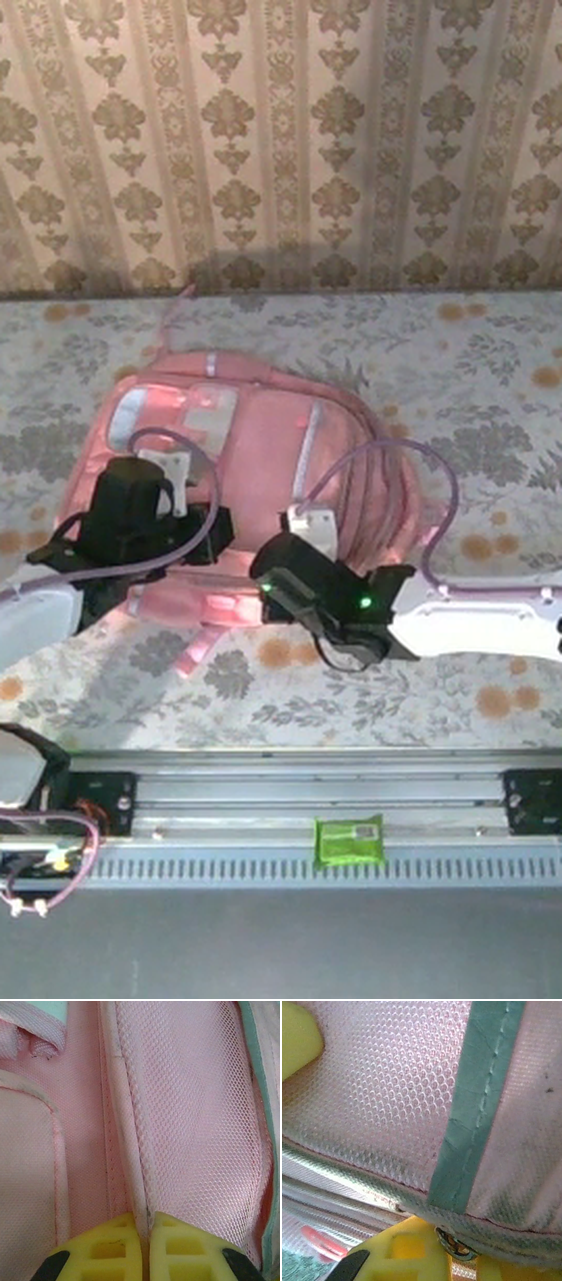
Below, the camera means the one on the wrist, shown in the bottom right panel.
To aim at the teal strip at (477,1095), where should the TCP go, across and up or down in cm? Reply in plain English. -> Adjust 0.4 centimetres to the right and 5.1 centimetres up.
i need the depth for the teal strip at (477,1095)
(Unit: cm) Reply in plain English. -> Looks like 6.8 centimetres.
